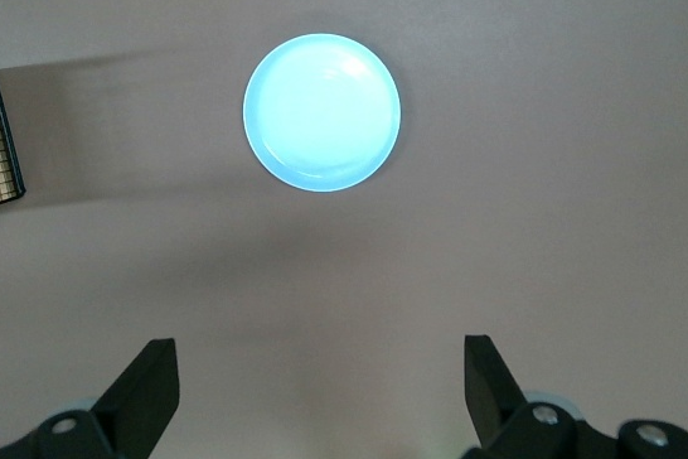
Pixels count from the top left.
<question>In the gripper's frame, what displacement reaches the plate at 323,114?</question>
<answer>left: 2.2 centimetres / up: 7.5 centimetres / forward: 43.8 centimetres</answer>
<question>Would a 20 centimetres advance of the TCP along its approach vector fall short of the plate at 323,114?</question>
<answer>yes</answer>
